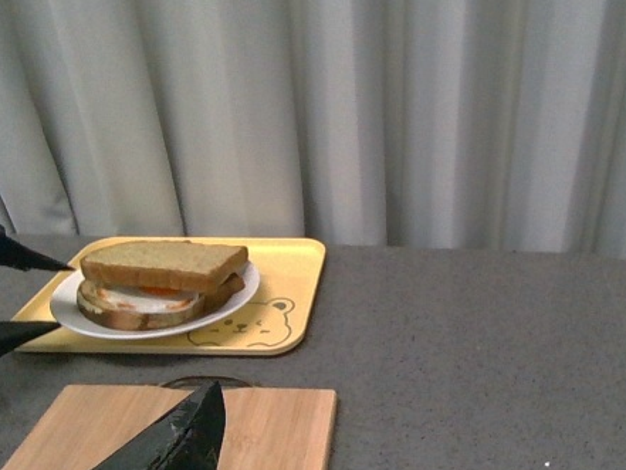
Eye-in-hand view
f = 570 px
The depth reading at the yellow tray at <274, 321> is 59.5 centimetres.
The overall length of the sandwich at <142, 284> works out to 15.9 centimetres.
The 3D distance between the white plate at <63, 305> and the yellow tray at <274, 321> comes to 20.9 centimetres.
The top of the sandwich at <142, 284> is 8.1 centimetres above the table.
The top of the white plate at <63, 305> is 4.2 centimetres above the table.
